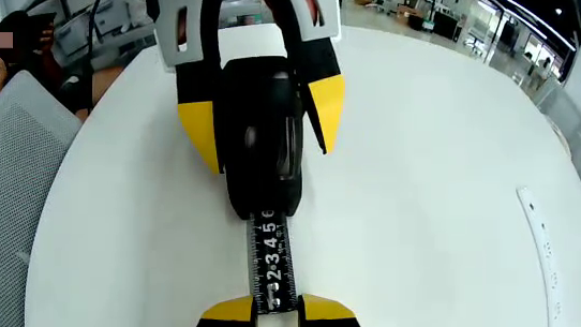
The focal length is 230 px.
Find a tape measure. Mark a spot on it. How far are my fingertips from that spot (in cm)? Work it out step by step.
Where the fingertips would meet: at (287, 293), depth ≈ 12.5 cm
Tape measure: at (274, 295), depth ≈ 11.3 cm
Ahead = object depth - fingertip depth = 11.3 - 12.5 = -1.2 cm
Right of the fingertips ≈ -0.7 cm
Down from the fingertips ≈ -0.5 cm
Total distance = √(ahead² + right² + down²) = √((-1.2)² + (-0.7)² + (-0.5)²) = 1.5 cm
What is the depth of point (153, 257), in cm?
13.7
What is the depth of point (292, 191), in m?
0.13
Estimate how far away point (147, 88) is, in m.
0.26
